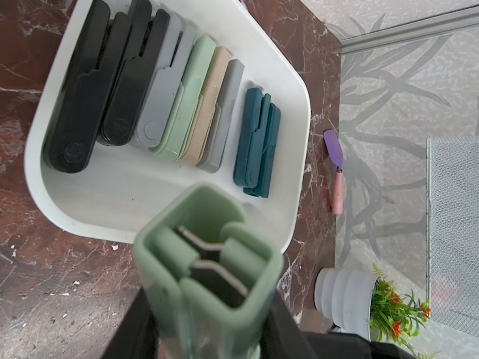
Determine if the white storage box seen at 294,79 is positioned left of the end effector. No
Tell me whether the jaws would still fall short of the white storage box seen at 294,79 once pushed 10 cm along their axis. Yes
